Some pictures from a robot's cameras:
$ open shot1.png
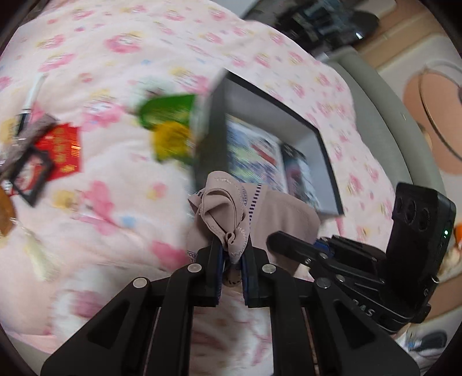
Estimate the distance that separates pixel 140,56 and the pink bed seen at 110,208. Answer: 32.5 centimeters
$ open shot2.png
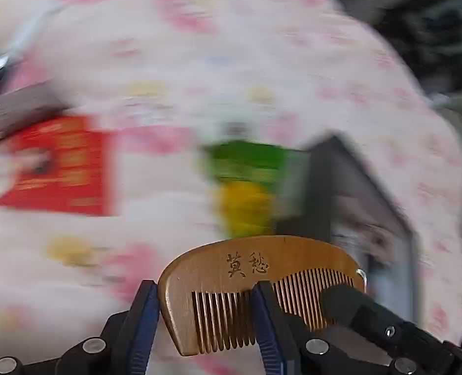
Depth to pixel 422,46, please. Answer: 166.4 centimeters
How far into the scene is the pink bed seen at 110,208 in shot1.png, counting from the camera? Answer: 17.9 centimeters
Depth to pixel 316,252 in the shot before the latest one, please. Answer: 11.2 centimeters
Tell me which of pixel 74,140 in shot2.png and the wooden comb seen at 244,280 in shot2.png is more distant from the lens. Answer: pixel 74,140 in shot2.png
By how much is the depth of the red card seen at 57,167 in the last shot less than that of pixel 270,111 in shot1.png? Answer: 13.1 centimeters
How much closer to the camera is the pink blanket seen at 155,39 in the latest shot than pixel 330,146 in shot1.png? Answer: 26.5 centimeters
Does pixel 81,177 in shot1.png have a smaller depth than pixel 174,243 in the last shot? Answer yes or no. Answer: yes
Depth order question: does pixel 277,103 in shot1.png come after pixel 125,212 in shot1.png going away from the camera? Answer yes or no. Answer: yes
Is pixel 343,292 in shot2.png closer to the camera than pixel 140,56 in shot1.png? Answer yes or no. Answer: yes
